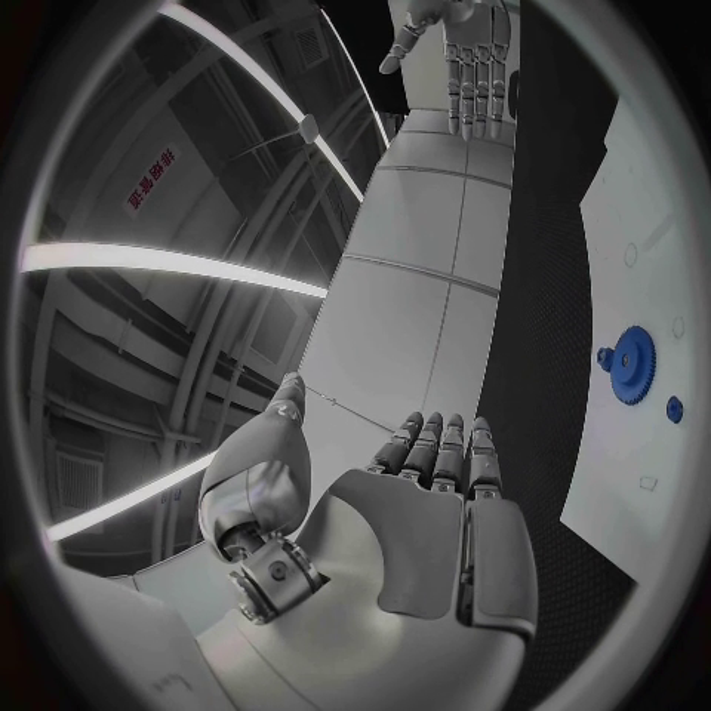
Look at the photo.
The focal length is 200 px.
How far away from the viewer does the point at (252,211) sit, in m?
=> I'd estimate 2.094 m.
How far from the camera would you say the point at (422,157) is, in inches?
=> Looks like 57.6 in.
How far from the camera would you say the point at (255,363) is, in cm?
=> Approximately 233.1 cm.
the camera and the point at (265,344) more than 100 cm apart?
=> Yep.
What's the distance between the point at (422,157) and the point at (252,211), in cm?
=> Roughly 204.3 cm in a straight line.
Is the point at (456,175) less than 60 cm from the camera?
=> Nope.
